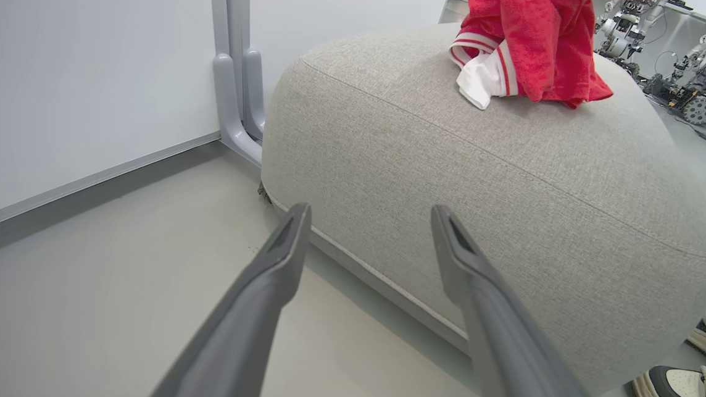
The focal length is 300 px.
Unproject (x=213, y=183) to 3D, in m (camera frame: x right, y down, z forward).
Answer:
(-0.292, -0.031, 0.640)

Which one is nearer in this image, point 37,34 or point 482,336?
point 482,336

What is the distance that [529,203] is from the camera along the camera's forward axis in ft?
0.90

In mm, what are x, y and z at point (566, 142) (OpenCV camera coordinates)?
(215, -56, 293)

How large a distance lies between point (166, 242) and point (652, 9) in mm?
3848

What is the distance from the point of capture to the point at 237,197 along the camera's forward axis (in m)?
0.62

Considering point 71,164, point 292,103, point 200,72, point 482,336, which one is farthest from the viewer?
point 200,72

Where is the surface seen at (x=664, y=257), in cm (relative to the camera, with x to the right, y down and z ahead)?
(27.0, 5.1, 24.3)

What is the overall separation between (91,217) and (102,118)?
18.1cm

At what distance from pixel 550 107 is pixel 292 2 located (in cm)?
55.9

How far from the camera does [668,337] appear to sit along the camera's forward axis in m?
0.26

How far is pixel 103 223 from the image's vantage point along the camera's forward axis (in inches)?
20.39

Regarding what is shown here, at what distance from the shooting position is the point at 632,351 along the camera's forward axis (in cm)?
27.1

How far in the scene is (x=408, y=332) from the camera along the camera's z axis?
0.48 meters

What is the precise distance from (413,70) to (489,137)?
4.98 inches

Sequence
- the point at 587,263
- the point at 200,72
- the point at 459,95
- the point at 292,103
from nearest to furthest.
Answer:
the point at 587,263
the point at 459,95
the point at 292,103
the point at 200,72

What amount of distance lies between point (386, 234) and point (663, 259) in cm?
25.8

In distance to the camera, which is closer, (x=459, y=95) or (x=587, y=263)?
(x=587, y=263)

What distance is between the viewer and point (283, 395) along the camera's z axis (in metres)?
0.39

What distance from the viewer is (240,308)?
69mm

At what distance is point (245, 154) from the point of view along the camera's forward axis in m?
0.64

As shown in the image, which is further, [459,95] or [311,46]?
[311,46]

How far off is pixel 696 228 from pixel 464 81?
257 millimetres
